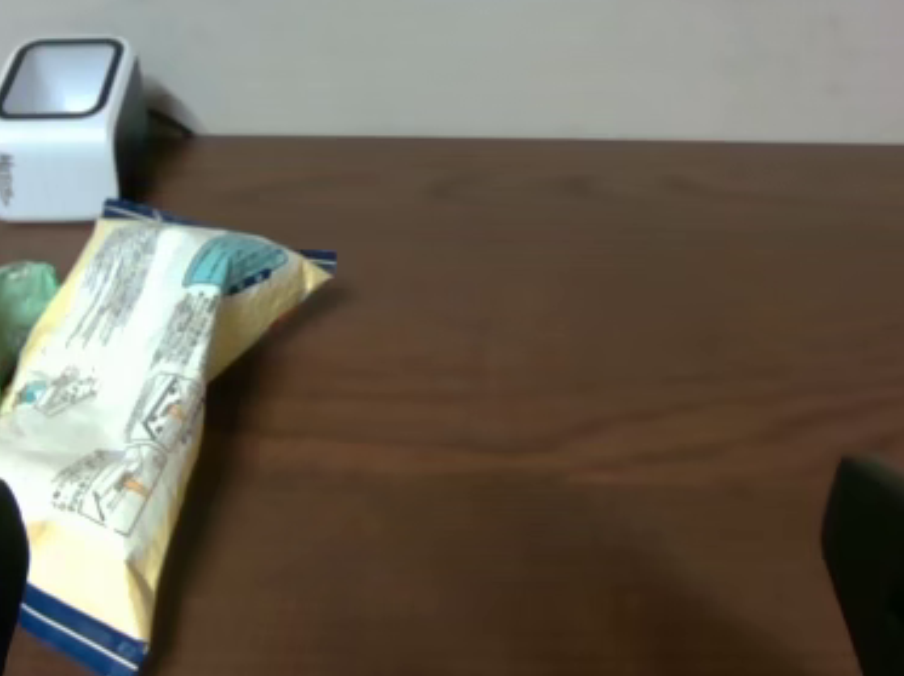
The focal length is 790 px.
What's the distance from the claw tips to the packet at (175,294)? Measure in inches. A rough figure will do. 10in
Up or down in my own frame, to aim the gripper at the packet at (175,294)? down
